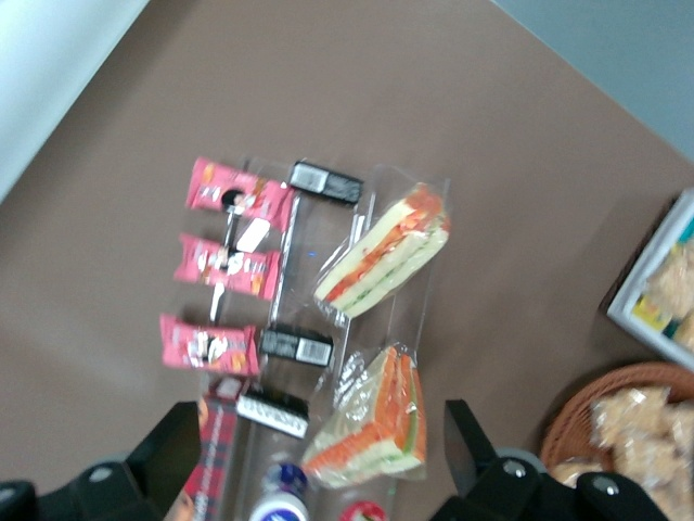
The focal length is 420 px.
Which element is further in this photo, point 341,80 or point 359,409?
point 341,80

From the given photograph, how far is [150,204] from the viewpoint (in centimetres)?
55.3

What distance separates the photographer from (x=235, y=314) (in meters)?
0.560

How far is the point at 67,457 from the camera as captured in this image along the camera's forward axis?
0.553 m

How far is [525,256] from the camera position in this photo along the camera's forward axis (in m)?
0.581

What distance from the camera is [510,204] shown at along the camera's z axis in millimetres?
579

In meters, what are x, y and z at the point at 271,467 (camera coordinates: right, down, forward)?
(-0.106, 0.272, 0.548)

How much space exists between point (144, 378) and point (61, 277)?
17.3cm

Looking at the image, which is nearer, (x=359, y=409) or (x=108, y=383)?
(x=359, y=409)

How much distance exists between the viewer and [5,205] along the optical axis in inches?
21.45

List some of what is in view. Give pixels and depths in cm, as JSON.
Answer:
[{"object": "orange-layered sandwich", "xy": [375, 421], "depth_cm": 32.4}]

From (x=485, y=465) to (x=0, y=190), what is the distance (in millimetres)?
674

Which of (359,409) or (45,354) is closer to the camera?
(359,409)

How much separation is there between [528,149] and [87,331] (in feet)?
2.130

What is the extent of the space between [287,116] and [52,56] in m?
0.302

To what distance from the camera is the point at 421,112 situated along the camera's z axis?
0.570 m

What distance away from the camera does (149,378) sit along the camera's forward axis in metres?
0.557

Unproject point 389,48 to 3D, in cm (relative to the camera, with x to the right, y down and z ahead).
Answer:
(5.2, -29.0, 56.7)
